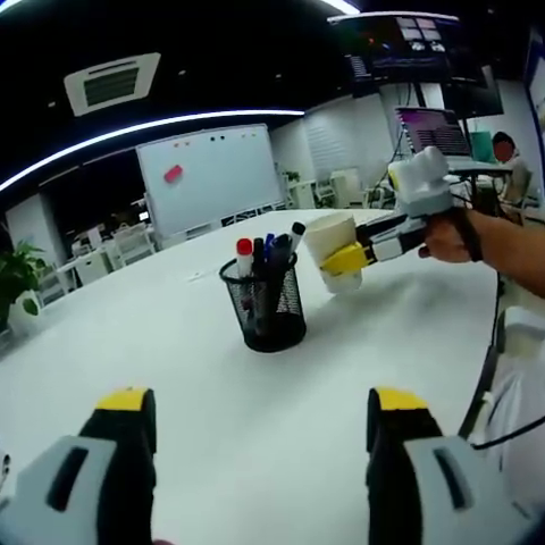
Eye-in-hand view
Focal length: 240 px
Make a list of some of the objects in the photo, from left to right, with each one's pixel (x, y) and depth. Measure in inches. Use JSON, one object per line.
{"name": "white chair", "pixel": [78, 249], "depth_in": 161.7}
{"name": "white chair", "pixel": [92, 267], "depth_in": 97.3}
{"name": "white chair", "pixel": [131, 243], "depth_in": 117.9}
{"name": "whiteboard", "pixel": [199, 178], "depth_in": 51.9}
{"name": "black marker", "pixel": [259, 258], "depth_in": 8.9}
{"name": "black mesh pen holder", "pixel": [268, 309], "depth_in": 9.8}
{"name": "green potted plant", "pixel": [290, 176], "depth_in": 178.9}
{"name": "black marker", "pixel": [299, 229], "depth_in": 9.5}
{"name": "white chair", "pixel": [325, 193], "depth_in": 185.4}

